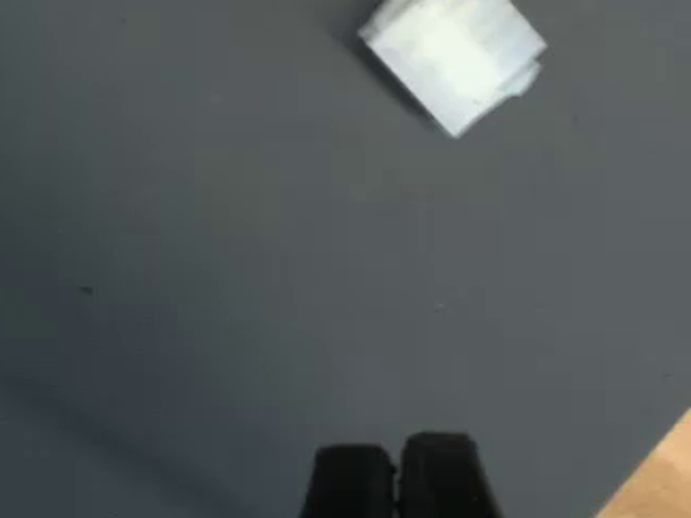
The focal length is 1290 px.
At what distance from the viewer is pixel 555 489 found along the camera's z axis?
28.5cm

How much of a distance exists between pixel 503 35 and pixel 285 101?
4.2 cm

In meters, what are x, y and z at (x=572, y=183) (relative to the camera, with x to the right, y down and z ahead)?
(0.045, -0.015, 0.259)

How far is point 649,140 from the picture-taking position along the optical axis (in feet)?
0.851

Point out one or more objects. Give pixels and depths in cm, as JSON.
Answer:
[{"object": "small white terminal", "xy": [454, 46], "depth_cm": 23.2}]

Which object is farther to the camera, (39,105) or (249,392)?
(249,392)

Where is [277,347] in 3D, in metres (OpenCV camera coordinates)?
(-0.014, 0.018, 0.259)

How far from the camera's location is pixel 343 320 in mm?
260

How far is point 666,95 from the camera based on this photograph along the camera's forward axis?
0.256 m

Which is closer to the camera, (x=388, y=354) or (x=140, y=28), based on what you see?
(x=140, y=28)

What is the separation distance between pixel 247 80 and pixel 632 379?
0.348 feet

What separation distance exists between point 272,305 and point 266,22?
0.184 feet

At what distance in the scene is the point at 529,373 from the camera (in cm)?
27.3

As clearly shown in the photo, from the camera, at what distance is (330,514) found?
3.90 inches

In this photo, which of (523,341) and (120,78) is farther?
(523,341)

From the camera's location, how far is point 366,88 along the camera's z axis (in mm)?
244

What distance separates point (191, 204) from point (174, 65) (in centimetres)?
2.7

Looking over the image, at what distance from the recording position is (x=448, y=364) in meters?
0.268
